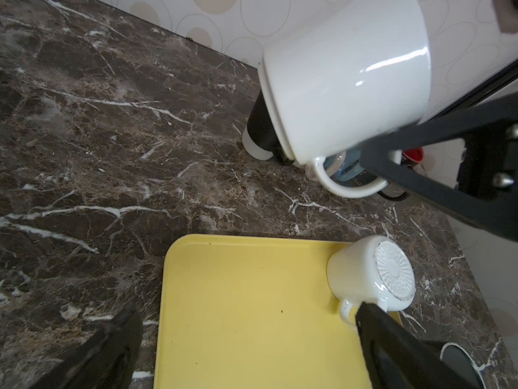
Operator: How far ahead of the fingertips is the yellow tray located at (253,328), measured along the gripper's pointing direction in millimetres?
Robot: 112 millimetres ahead.
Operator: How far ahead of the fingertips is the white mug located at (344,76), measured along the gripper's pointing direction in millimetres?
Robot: 61 millimetres ahead.
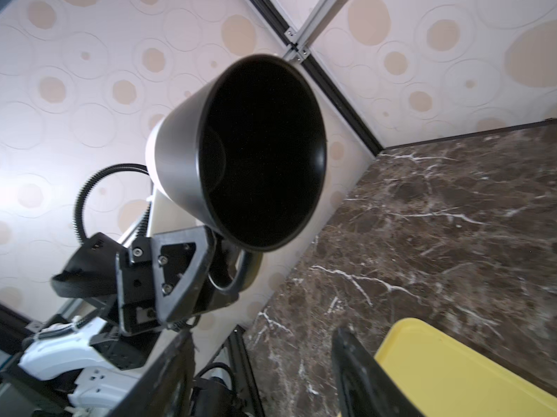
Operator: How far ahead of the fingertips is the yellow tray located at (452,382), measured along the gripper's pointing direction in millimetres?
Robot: 101 millimetres ahead.
